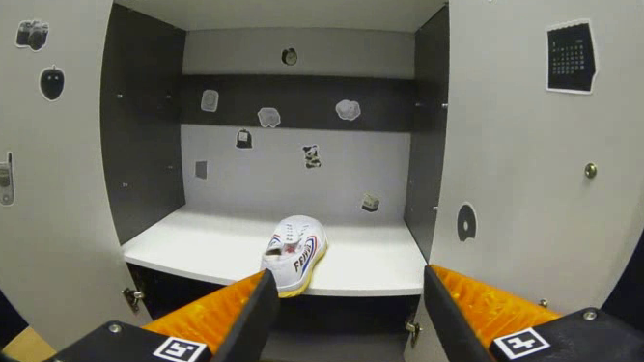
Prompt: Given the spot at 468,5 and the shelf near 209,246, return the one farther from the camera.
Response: The shelf near 209,246.

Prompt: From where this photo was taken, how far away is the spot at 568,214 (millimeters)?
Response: Roughly 123mm.

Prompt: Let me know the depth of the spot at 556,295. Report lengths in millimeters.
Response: Roughly 122mm.

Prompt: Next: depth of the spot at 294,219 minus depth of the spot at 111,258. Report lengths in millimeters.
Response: Roughly 157mm.

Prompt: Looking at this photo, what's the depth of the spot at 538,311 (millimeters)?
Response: Roughly 88mm.

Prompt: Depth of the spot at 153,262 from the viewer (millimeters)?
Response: Roughly 412mm.

